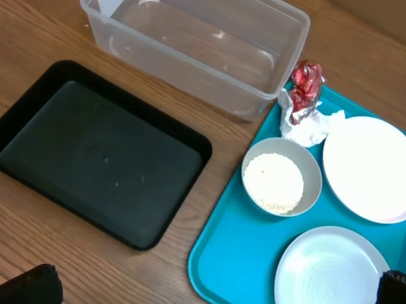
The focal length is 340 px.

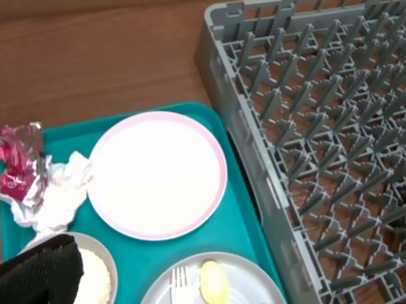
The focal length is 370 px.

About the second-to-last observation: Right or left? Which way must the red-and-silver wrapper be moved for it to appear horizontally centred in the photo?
left

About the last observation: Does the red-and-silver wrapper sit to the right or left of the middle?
left

